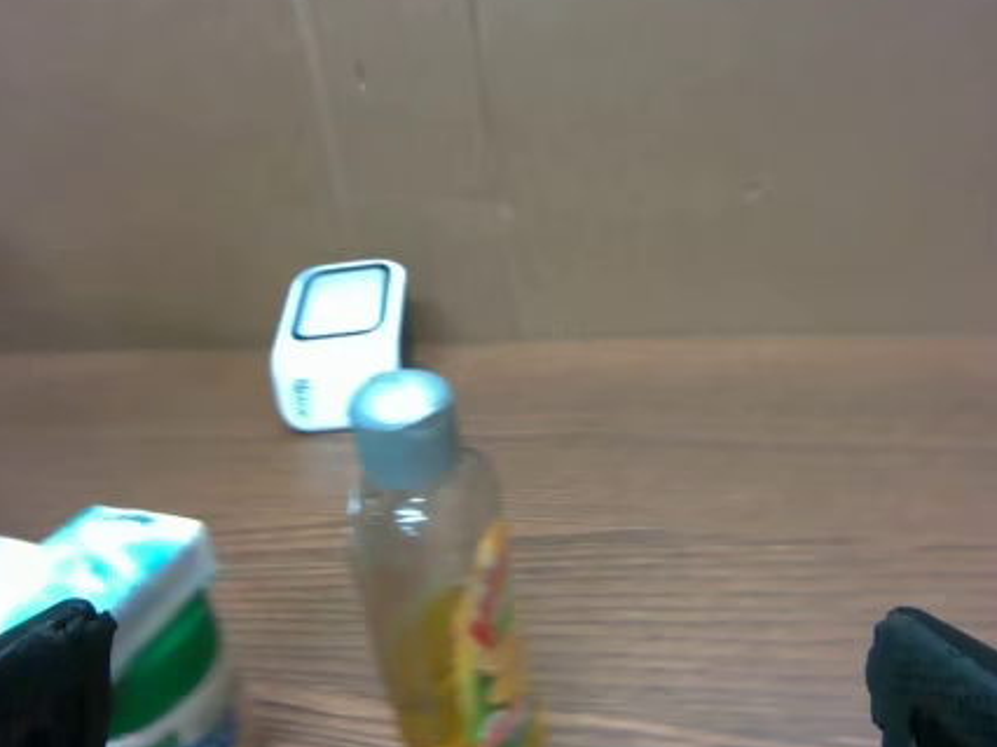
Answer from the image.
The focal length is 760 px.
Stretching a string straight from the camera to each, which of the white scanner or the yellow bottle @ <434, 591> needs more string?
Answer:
The white scanner
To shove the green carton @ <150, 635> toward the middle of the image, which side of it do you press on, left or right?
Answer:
Left
